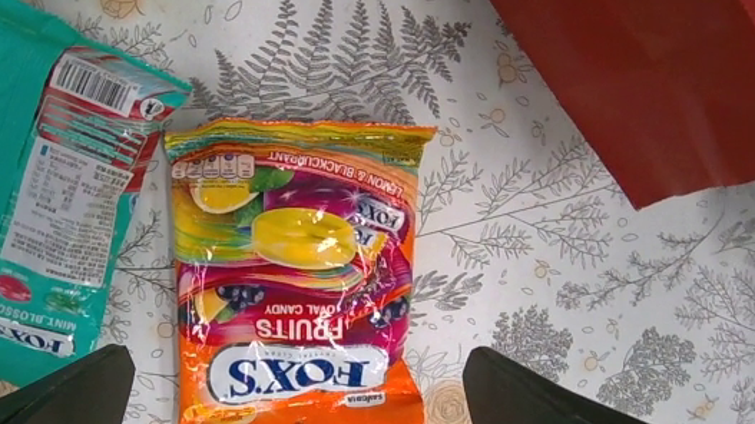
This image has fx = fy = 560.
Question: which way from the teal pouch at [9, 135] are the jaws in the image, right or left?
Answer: right

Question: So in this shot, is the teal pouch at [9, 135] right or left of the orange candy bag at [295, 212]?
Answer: left

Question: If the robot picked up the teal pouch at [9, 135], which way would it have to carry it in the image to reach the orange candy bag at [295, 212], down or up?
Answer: down

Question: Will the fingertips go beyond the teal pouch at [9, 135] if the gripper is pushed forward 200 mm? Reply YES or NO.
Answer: YES.

